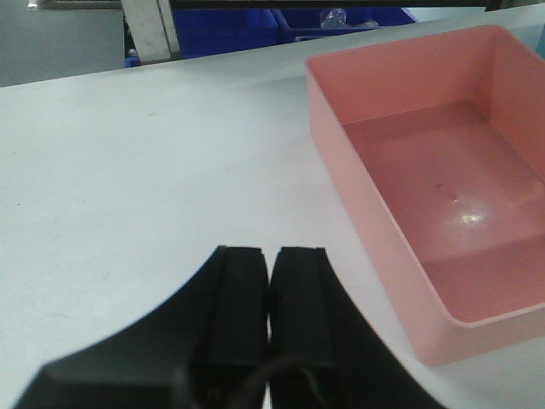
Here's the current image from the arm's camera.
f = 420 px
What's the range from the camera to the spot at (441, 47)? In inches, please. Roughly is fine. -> approximately 18 inches
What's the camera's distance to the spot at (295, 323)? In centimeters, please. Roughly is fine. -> approximately 8 centimeters
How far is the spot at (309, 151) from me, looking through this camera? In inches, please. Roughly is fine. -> approximately 19 inches
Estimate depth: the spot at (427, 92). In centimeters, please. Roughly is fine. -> approximately 50 centimeters
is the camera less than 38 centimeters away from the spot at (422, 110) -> no
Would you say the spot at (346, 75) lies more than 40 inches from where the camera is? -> no
